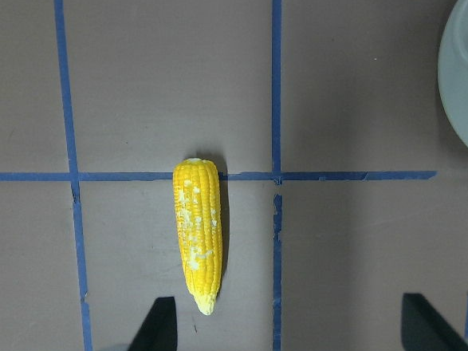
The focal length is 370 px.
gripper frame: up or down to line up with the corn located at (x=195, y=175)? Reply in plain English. Move up.
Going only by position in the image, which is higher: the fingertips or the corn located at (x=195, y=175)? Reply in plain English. The corn located at (x=195, y=175) is higher in the image.
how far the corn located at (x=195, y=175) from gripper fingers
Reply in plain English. 0.24 m.
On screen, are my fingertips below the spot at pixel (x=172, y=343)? No.
